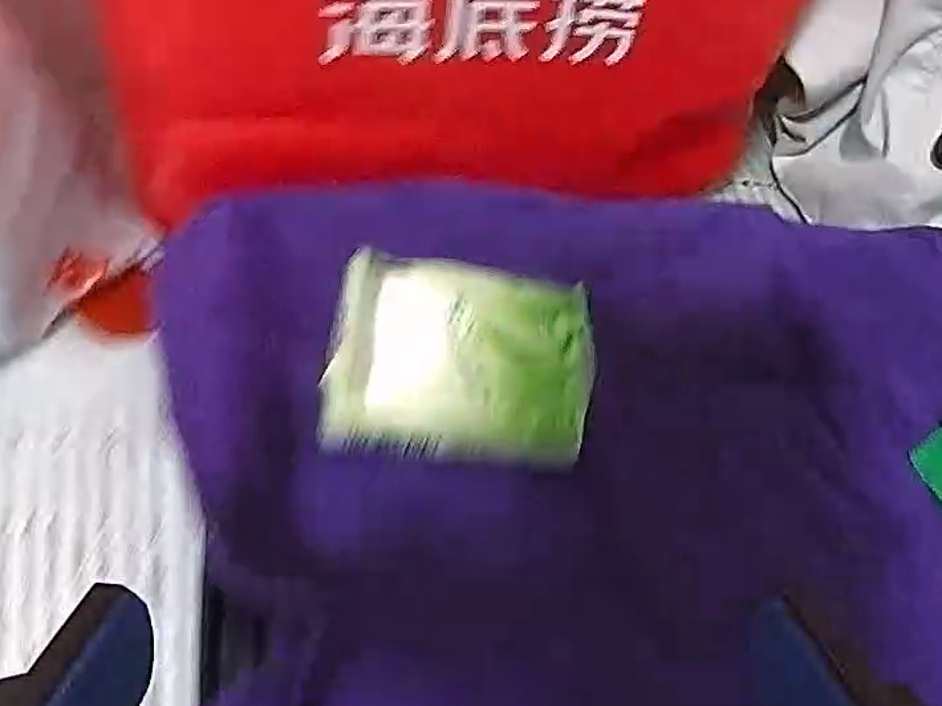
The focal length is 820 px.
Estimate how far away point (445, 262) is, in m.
0.251
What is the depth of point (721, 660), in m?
0.219
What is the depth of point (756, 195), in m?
0.342
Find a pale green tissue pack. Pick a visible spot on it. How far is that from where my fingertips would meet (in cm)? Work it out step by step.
Where the fingertips would meet: at (451, 585), depth ≈ 13.1 cm
Pale green tissue pack: at (458, 380), depth ≈ 22.6 cm
Forward = object depth - fingertip depth = 22.6 - 13.1 = 9.5 cm
Right of the fingertips ≈ 0.2 cm
Down from the fingertips ≈ -3.3 cm
Distance = √(forward² + right² + down²) = √(9.5² + 0.2² + (-3.3)²) = 10.1 cm
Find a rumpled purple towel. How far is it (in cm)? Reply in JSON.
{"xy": [544, 620], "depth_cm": 22.0}
